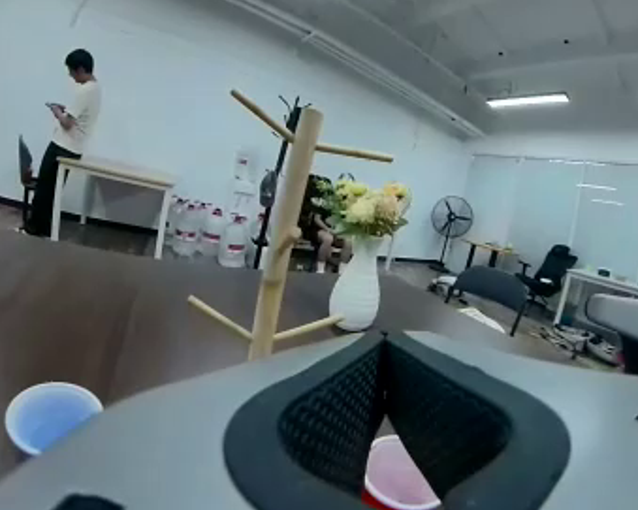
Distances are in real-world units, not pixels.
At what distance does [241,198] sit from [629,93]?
18.955 feet

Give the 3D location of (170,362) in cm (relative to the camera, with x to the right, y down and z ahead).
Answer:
(-20.1, 14.8, 37.9)

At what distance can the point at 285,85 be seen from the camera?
3146 millimetres

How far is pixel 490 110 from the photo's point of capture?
4322 millimetres

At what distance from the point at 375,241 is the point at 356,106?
3723 mm

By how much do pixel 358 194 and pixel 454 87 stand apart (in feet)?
16.419

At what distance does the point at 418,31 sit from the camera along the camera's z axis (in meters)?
3.138

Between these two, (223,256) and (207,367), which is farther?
(223,256)

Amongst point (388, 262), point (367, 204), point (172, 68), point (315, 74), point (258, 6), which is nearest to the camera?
point (367, 204)

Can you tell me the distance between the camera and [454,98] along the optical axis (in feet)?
13.446

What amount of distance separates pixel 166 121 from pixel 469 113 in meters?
4.890

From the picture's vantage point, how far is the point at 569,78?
8.740 ft

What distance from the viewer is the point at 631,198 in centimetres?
239.6

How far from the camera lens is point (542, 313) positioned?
10.193 ft

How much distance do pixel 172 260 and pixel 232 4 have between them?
348.1 centimetres

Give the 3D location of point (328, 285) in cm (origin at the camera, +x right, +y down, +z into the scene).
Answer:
(2.5, 8.6, 81.9)

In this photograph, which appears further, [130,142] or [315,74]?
[315,74]

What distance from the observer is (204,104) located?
2.870 m

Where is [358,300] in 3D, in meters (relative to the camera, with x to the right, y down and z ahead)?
(0.075, 0.089, 0.556)

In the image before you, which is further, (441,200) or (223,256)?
(441,200)

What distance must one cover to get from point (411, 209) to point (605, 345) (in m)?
3.340

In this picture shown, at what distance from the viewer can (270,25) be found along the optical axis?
280.6 centimetres

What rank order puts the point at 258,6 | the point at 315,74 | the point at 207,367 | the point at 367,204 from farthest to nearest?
the point at 315,74 > the point at 258,6 > the point at 367,204 > the point at 207,367
